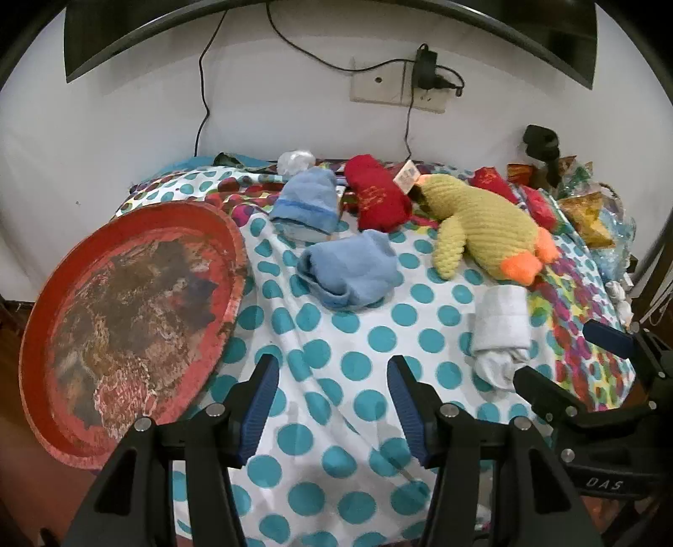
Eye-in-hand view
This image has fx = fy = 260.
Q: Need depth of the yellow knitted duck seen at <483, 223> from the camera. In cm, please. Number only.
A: 23.4
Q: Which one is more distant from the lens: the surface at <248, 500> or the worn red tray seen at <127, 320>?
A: worn red tray seen at <127, 320>
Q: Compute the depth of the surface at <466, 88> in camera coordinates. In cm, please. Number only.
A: 31.1
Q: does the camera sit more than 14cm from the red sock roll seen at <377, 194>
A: Yes
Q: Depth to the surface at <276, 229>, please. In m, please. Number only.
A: 0.281
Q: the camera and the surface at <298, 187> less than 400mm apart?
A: Yes
